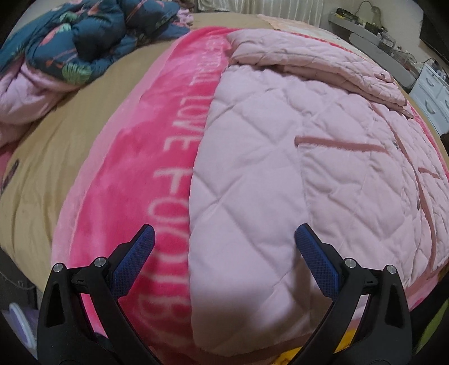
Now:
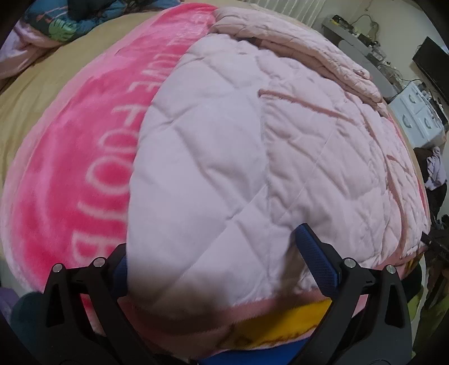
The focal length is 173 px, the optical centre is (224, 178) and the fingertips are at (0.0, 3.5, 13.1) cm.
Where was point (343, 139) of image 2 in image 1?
[377, 176]
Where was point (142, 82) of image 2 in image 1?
[177, 138]
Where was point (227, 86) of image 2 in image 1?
[264, 142]
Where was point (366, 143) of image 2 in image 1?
[398, 168]
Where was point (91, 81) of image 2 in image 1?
[122, 135]
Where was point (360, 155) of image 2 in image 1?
[393, 189]
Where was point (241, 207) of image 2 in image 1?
[288, 270]
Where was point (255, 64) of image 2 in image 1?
[285, 101]
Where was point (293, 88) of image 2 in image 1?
[325, 124]
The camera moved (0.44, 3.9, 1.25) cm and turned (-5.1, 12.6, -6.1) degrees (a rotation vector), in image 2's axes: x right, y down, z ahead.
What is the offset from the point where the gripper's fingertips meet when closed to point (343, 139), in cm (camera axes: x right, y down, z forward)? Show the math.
Match in image 1: (377, 176)
Lens distortion: too large to triangulate
Depth ≈ 13.8 cm
Right of the camera ≈ 11.8 cm
Down from the camera ≈ -3.9 cm
From the fingertips = (right, down, depth) - fingertips = (11.8, -3.9, 13.8) - (0.0, 3.5, 13.1) = (11.8, -7.4, 0.7) cm
Between the fingers? no
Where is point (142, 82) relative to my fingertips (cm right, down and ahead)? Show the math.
Match in image 1: (177, 138)
Lens distortion: too large to triangulate
Depth ≈ 16.2 cm
Right of the camera ≈ -9.4 cm
Down from the camera ≈ -11.1 cm
From the fingertips = (right, down, depth) - fingertips = (-9.4, -11.1, 16.2) - (0.0, 3.5, 13.1) = (-9.4, -14.6, 3.1) cm
Between the fingers? no
